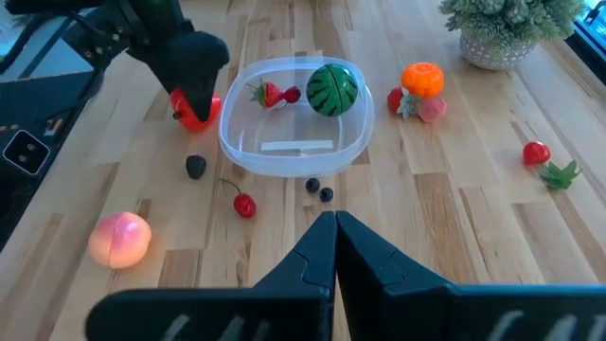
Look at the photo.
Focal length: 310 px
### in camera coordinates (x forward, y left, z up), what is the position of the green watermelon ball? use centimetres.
(34.4, -2.7, 9.2)

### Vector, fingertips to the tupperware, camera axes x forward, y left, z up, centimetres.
(30.1, 3.0, 8.8)

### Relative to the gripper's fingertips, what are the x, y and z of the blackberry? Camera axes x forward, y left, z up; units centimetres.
(24.8, 14.1, 2.5)

